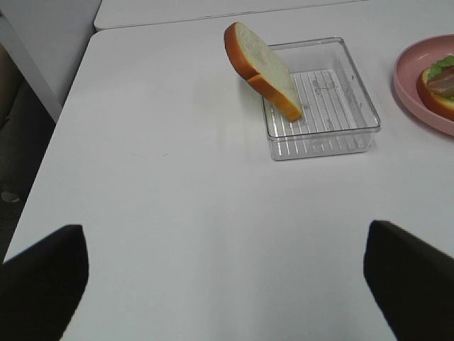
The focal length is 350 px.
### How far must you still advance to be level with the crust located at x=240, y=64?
about 32.7 centimetres

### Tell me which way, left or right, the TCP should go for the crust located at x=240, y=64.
right

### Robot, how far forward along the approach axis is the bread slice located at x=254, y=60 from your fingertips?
about 34.4 centimetres

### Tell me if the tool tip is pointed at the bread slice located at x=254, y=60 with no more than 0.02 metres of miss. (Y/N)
N

